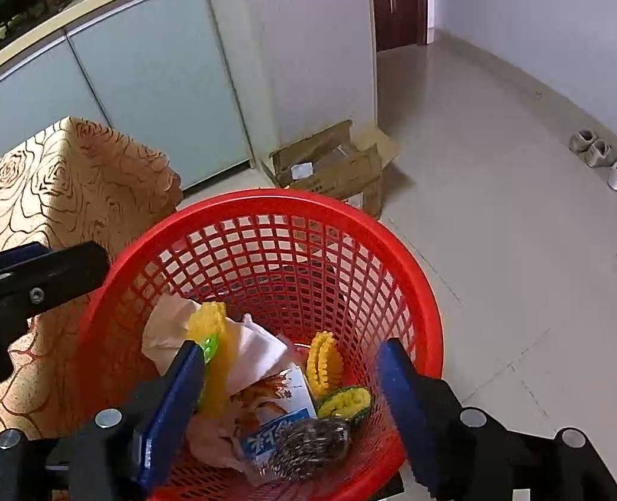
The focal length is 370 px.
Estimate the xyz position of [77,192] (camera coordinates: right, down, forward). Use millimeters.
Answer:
(-243, -63, 327)

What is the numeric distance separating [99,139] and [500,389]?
0.944 meters

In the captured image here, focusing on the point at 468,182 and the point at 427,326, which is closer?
the point at 427,326

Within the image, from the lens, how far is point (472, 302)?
886 mm

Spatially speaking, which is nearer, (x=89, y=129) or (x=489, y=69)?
(x=89, y=129)

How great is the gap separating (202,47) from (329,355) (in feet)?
3.056

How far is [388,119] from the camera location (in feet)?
4.572

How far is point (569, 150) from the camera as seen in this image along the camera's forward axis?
1.202 m

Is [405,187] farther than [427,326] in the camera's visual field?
Yes

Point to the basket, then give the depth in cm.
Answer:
(271,199), 23.8 cm

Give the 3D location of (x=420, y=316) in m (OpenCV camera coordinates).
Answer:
(0.057, 0.033, 0.178)

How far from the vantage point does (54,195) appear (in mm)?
274

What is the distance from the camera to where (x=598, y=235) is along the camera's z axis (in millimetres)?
948

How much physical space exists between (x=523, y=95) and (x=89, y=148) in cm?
183.7

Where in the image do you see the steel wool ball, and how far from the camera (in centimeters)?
[313,447], 22.0 centimeters

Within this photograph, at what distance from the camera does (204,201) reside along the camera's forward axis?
0.240 metres

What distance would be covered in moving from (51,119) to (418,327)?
3.422 feet

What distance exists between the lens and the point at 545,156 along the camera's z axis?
3.908 ft

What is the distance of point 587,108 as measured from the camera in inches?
47.76
